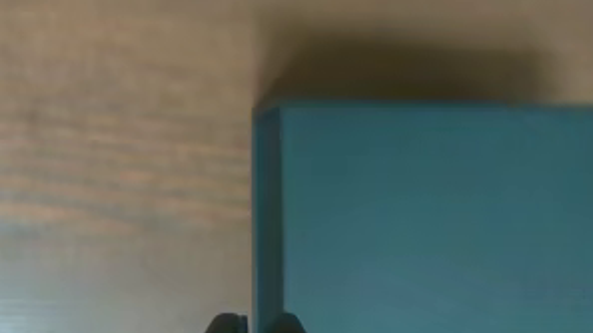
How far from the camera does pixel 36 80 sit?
391 mm

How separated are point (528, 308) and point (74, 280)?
10.49 inches

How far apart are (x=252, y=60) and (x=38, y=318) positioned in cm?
20.9

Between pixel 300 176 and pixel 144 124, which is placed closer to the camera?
pixel 300 176

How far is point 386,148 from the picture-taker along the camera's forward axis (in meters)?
0.36

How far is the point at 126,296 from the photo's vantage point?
40.2cm

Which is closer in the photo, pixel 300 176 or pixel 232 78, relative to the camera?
pixel 300 176

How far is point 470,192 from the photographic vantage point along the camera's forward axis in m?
0.38

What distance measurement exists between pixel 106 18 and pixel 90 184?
0.11m

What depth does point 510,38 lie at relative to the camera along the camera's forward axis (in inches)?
18.88

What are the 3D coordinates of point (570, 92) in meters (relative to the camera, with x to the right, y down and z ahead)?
(0.201, -0.056, 0.491)

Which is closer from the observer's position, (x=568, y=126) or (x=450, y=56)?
(x=568, y=126)

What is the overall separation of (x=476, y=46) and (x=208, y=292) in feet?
0.84

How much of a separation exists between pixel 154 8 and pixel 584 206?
11.41 inches

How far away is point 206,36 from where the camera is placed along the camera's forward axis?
42.0cm

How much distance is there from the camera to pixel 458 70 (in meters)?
0.47

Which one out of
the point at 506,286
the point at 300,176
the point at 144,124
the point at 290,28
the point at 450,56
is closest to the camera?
the point at 300,176

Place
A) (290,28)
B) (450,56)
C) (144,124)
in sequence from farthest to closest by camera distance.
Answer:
(450,56) > (290,28) > (144,124)

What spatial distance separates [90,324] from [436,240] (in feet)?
0.69

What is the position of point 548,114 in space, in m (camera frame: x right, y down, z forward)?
(0.147, -0.031, 0.391)

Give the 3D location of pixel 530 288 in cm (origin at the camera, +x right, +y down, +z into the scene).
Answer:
(13.2, 6.8, 38.4)

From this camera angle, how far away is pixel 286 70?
43.4 centimetres

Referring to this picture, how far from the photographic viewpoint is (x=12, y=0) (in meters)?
0.39
